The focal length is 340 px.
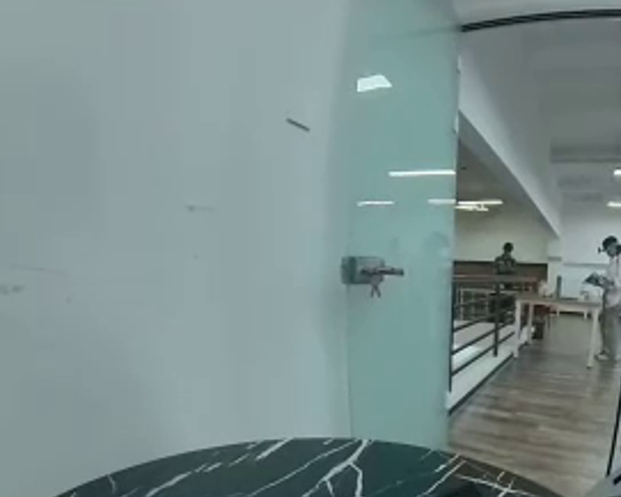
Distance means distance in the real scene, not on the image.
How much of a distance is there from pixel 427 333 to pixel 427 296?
17.6 centimetres

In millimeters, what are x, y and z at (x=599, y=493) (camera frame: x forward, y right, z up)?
(150, 200, -182)

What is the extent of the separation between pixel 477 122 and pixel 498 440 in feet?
7.221

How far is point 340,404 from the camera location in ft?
3.575

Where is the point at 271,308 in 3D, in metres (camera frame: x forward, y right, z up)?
(0.955, -0.104, -0.152)

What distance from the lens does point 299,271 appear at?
1.028 meters

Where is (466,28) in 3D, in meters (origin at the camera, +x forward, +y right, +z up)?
(1.719, 0.717, 1.260)

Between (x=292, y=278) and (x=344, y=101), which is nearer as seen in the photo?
(x=292, y=278)

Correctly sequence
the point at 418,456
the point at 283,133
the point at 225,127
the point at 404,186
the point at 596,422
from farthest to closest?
1. the point at 596,422
2. the point at 404,186
3. the point at 283,133
4. the point at 225,127
5. the point at 418,456

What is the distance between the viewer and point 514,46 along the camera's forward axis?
1674mm

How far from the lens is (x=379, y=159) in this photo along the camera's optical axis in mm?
1279

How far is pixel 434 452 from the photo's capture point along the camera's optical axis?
0.471m

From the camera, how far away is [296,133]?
1030 mm

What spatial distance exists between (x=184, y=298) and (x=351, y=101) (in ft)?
2.605

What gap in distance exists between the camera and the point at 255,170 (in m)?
0.943

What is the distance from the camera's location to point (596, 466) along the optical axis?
1.303 metres

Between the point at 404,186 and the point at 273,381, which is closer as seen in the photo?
the point at 273,381

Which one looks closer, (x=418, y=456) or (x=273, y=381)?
(x=418, y=456)

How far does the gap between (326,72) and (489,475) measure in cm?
114.6

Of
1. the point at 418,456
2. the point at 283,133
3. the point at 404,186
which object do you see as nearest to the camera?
the point at 418,456

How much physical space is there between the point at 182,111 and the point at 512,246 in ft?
9.469

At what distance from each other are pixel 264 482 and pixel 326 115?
983 millimetres

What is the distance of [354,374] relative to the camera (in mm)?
1149
